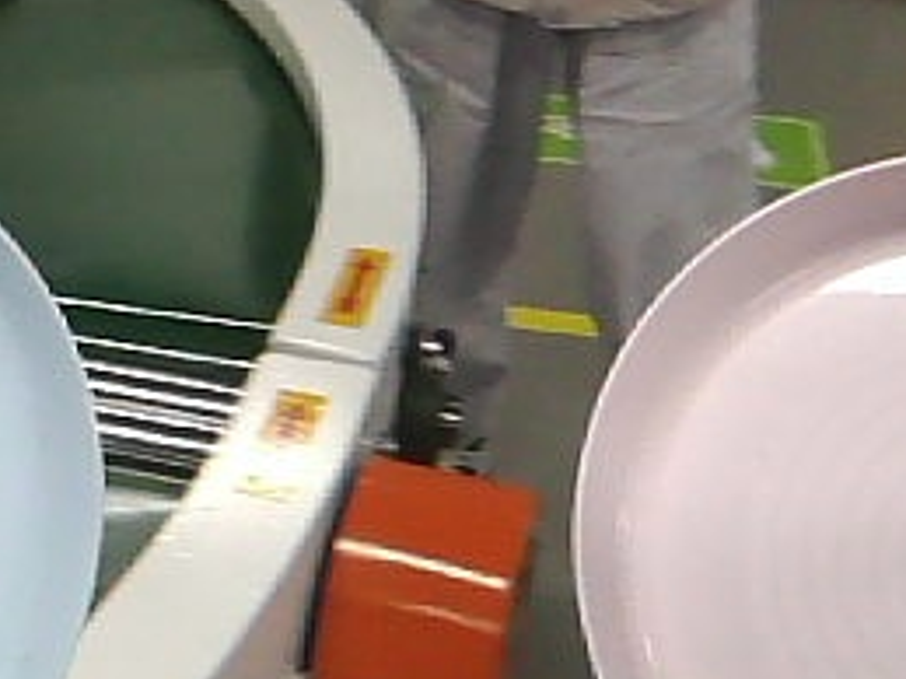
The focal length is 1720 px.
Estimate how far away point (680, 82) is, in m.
1.566
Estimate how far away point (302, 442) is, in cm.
80.1
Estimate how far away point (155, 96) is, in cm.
126.2
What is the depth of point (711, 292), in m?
0.405
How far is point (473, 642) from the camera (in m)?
0.750
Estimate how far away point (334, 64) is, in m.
1.262
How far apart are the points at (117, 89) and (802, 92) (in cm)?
70.5
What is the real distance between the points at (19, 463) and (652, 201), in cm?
128.3
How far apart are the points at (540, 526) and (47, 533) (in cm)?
43.4
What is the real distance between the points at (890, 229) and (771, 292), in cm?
3.2
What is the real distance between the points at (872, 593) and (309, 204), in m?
0.737
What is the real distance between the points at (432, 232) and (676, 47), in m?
0.653
